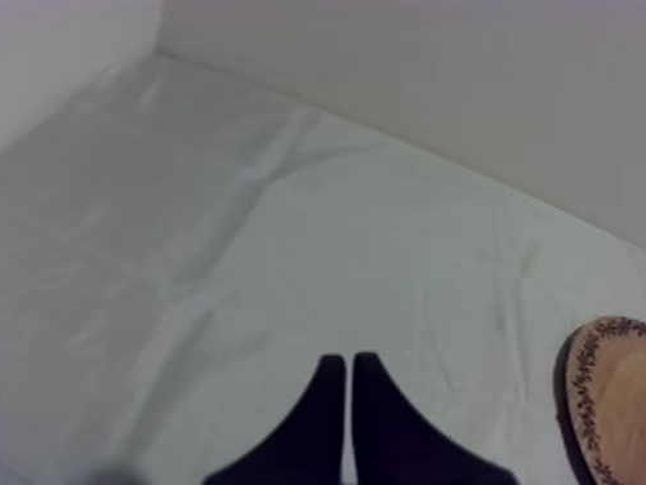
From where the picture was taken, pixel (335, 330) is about 13.9 in away.
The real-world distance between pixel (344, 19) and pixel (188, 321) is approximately 14.6 in.
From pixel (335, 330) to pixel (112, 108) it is 13.3 in.
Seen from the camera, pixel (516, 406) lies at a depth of 13.3 in.
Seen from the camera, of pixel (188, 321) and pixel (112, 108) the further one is pixel (112, 108).
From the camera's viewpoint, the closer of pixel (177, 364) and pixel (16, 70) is pixel (177, 364).
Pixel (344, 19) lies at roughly 20.3 in from the camera.
